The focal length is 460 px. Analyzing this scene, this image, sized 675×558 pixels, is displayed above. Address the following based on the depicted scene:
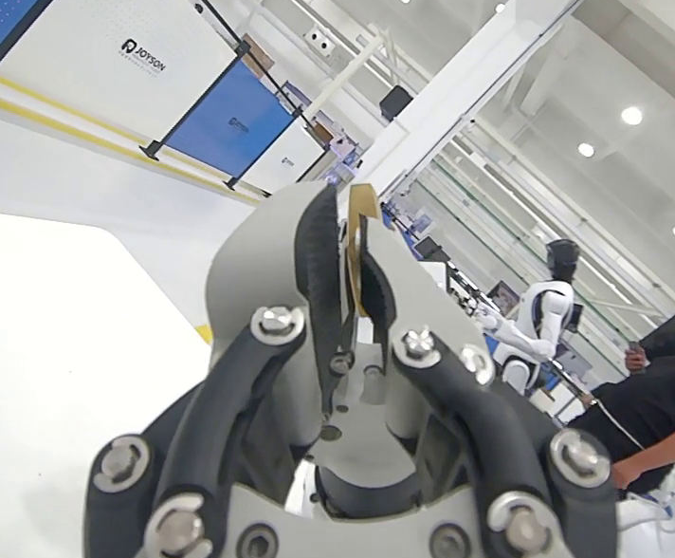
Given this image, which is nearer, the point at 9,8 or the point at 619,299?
the point at 9,8

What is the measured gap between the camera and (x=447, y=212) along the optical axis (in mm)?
6235

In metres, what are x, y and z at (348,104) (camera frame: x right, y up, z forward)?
(0.150, 2.536, 6.416)

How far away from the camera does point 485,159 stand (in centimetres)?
614.4

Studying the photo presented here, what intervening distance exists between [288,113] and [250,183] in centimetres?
93.7

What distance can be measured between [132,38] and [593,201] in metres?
5.91

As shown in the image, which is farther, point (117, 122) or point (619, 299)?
point (619, 299)

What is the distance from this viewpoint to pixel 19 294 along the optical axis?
0.49 meters

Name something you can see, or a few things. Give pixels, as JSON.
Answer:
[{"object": "thin brass key", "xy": [359, 215]}]

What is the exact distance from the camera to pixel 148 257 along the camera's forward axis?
224.7 cm

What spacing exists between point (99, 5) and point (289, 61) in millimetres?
4599

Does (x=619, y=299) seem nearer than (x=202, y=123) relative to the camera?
No

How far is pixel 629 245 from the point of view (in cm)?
593.8

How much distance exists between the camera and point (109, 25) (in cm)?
235.5

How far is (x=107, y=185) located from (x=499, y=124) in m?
5.33

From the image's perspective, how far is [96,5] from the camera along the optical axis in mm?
2200

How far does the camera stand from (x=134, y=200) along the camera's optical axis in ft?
8.45

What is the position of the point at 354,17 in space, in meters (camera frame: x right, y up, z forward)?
(0.226, 3.806, 6.229)
